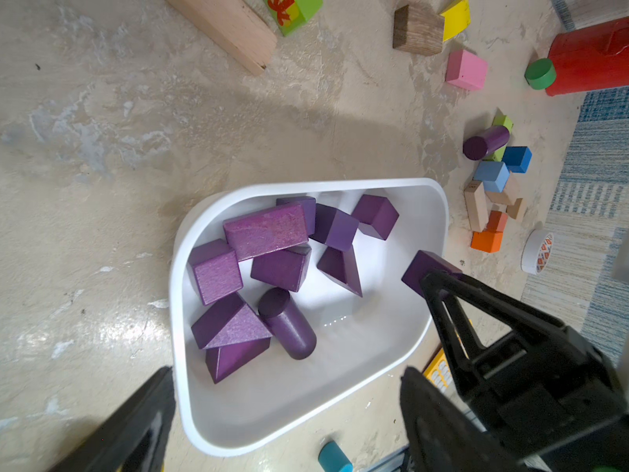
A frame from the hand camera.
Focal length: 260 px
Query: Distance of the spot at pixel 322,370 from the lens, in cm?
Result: About 24.4 centimetres
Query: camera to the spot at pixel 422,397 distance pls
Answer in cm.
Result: About 8.5 centimetres
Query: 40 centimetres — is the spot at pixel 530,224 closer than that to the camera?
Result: No
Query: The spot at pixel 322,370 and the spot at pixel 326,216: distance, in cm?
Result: About 13.2 centimetres
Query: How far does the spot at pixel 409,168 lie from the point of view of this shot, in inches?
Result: About 12.3 inches
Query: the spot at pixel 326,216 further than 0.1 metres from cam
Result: Yes
